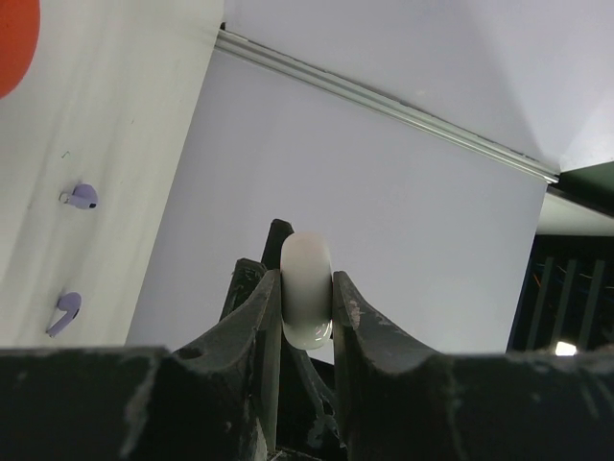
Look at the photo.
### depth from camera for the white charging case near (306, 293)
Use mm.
From the lens, the white charging case near (306, 293) is about 137 millimeters away.

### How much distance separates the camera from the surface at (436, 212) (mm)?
The range from the camera to the surface at (436, 212) is 914 millimeters.

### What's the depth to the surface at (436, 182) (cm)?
The camera sees the surface at (436, 182) at a depth of 91.4 centimeters.

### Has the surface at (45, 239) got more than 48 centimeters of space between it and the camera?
no

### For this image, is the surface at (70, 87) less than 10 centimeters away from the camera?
no

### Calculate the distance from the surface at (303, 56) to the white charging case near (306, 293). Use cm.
Going straight from the surface at (303, 56) to the white charging case near (306, 293) covers 75.3 centimeters.

